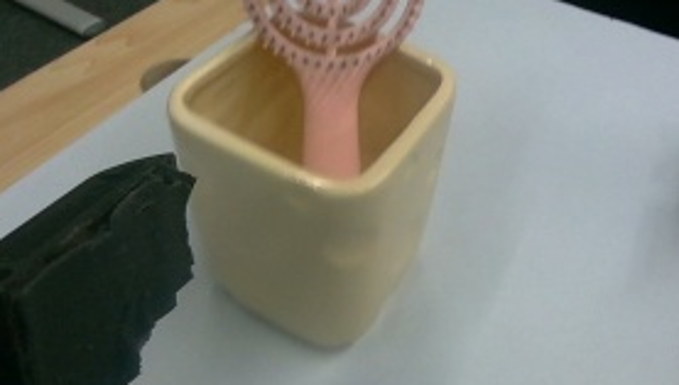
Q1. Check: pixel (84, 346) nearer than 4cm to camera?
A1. No

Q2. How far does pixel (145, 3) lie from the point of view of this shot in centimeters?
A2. 156.6

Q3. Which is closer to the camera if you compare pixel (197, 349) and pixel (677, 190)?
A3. pixel (197, 349)

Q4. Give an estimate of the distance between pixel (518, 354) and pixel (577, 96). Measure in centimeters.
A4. 20.9

